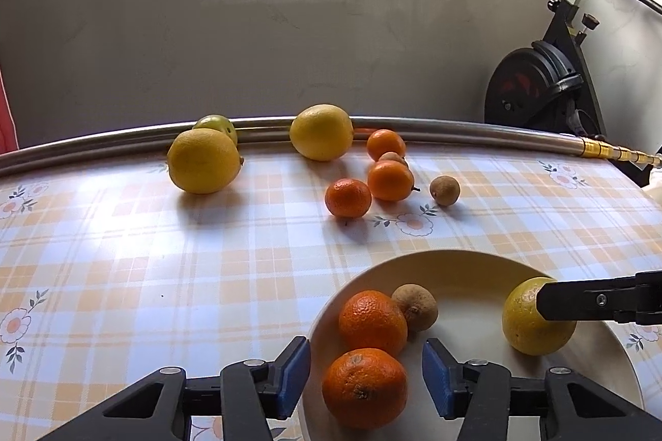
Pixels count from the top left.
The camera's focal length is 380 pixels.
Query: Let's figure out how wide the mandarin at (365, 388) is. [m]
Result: It's about 0.038 m across.
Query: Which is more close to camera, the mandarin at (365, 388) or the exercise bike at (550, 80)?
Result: the mandarin
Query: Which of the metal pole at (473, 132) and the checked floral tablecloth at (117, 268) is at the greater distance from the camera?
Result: The metal pole is more distant.
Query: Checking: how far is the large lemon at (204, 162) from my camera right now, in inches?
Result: That's 11.0 in.
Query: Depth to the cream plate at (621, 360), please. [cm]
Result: 19.2 cm, roughly.
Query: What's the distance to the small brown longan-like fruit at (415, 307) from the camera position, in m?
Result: 0.210 m.
